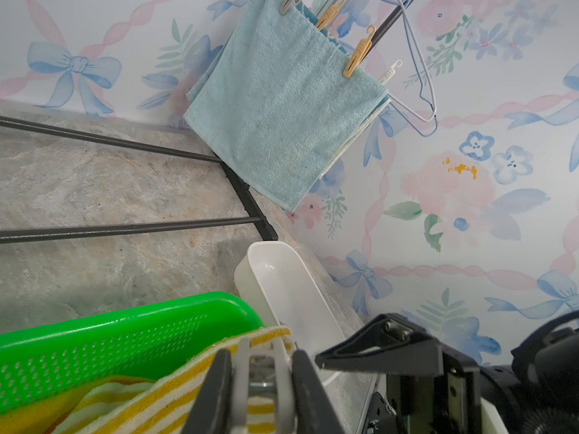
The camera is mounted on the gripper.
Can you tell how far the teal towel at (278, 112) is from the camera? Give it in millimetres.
around 532 millimetres
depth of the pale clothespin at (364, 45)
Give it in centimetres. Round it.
around 44 centimetres
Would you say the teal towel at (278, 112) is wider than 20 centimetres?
yes
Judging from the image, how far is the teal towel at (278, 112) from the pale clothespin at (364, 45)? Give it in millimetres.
around 176 millimetres
